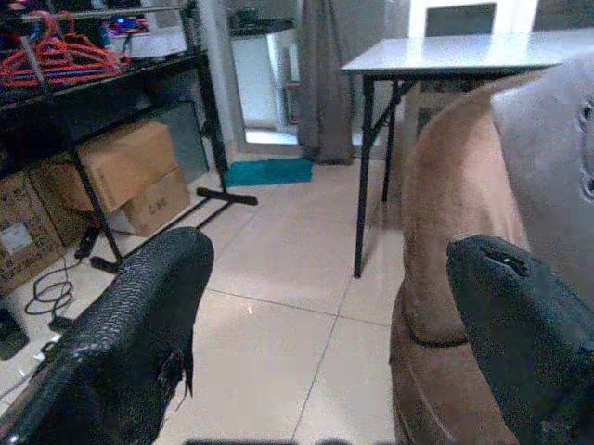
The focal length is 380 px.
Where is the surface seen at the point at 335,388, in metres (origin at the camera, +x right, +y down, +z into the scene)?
(0.082, 0.426, 0.964)

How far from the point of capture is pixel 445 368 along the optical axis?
1.944 feet

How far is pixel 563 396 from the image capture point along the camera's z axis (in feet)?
0.203

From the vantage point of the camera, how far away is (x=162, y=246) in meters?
0.084

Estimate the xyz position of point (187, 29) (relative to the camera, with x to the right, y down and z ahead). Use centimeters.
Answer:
(-48.4, -81.1, 157.4)

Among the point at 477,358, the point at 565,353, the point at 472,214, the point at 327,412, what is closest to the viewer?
the point at 565,353

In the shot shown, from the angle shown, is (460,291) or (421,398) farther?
(421,398)

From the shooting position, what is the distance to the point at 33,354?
1.122 meters

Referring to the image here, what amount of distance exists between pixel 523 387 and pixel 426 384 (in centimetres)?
58.4

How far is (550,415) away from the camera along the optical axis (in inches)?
2.55

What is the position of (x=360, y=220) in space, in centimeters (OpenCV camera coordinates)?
(18.0, -0.7, 118.8)

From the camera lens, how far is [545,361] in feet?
0.213

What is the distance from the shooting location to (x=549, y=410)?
0.213 feet

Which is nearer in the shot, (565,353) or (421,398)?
(565,353)

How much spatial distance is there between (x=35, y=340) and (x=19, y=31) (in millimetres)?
894

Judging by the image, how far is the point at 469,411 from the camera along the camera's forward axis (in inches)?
21.00

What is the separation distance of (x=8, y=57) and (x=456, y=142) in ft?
4.183

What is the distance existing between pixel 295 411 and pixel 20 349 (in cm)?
87.4

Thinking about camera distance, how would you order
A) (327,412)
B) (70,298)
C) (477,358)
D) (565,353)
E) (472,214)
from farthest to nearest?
1. (70,298)
2. (327,412)
3. (472,214)
4. (477,358)
5. (565,353)

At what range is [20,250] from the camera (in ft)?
4.516

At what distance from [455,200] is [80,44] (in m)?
1.182

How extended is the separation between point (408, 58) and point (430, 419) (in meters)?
0.856

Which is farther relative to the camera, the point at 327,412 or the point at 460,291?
the point at 327,412
